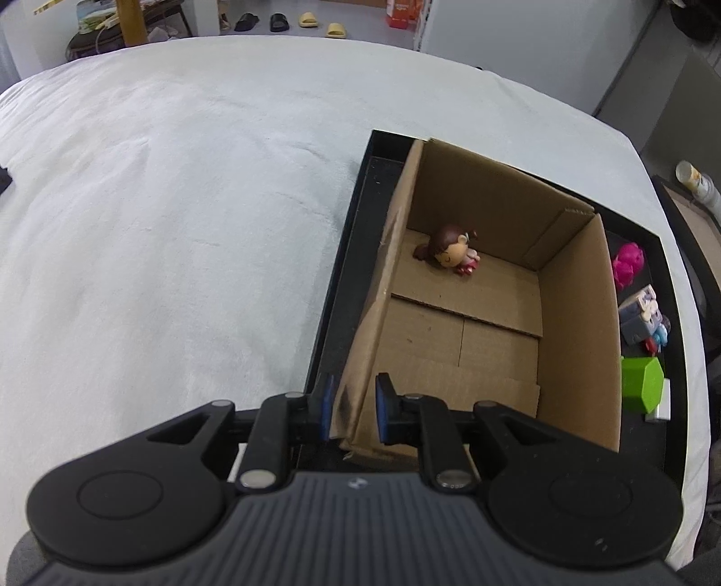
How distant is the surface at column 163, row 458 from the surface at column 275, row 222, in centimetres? About 23.7 centimeters
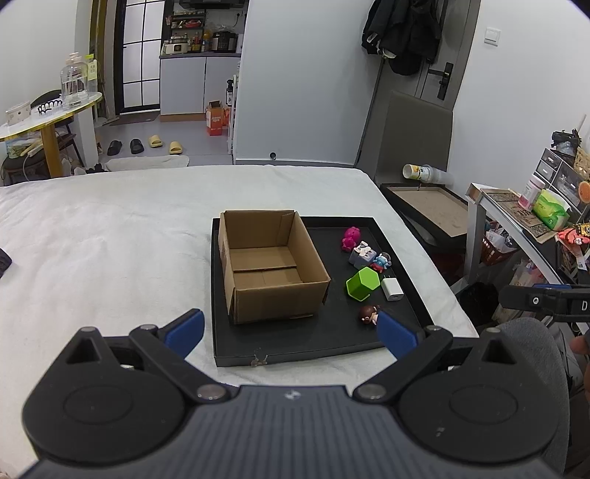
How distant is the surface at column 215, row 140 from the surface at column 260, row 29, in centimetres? About 107.5 centimeters
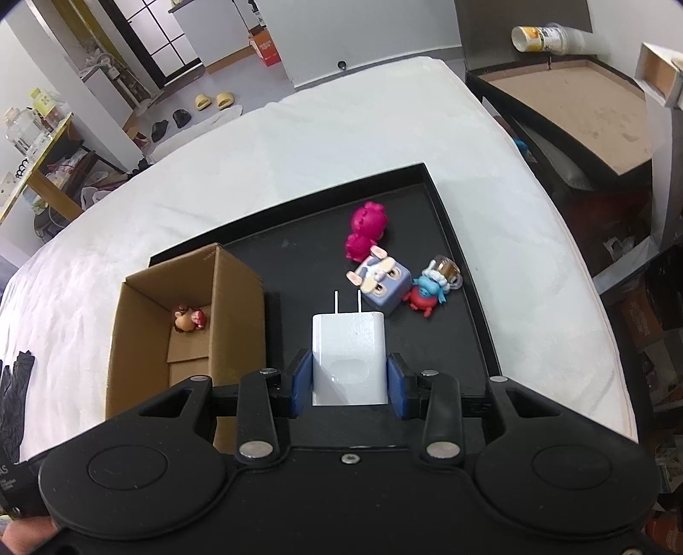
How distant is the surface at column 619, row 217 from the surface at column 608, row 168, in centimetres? About 27.3 centimeters
